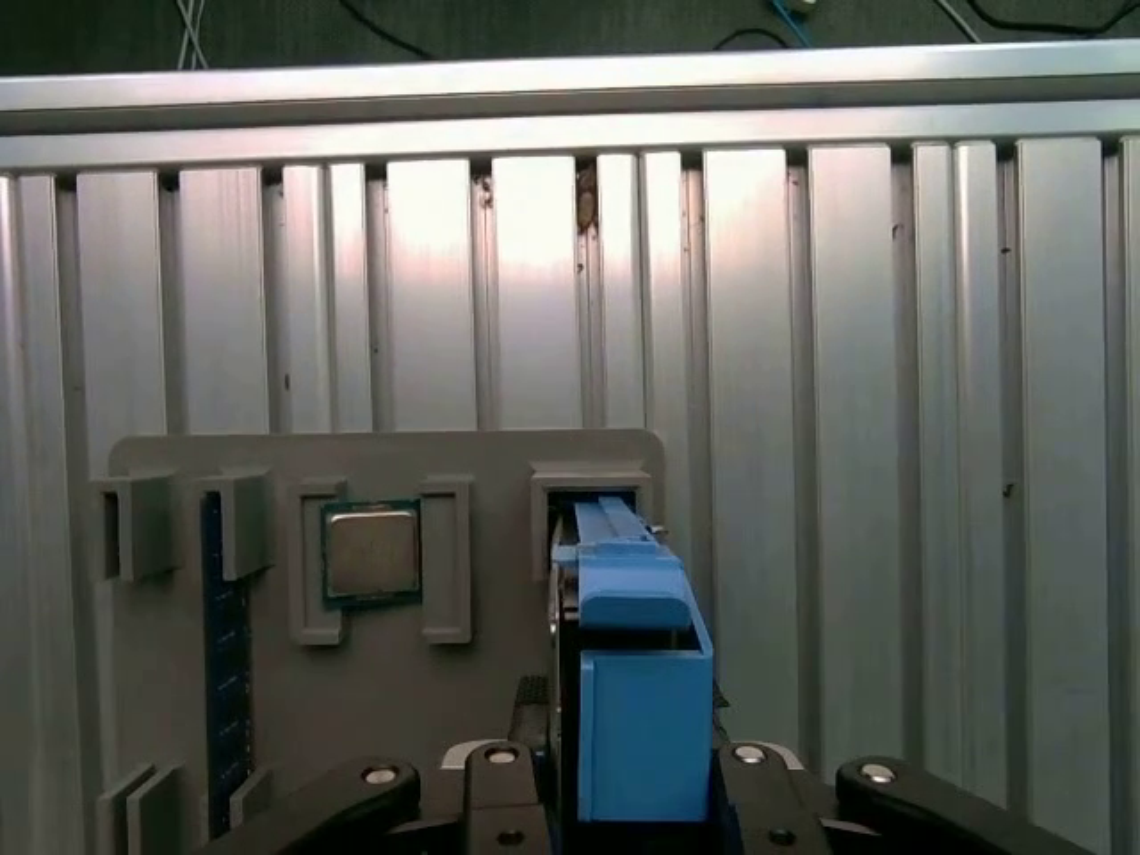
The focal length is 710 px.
Tell me how wide the square silver processor chip at x=369, y=538 is. Measure in centimeters.
3.2

Estimate depth: the square silver processor chip at x=369, y=538. Measure in centimeters.
25.2

